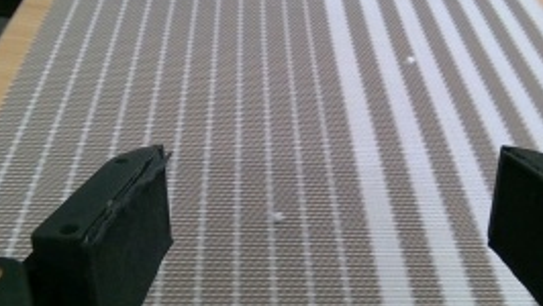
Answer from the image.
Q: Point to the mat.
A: column 309, row 96
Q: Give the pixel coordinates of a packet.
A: Not visible
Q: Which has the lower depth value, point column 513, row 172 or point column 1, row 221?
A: Point column 513, row 172
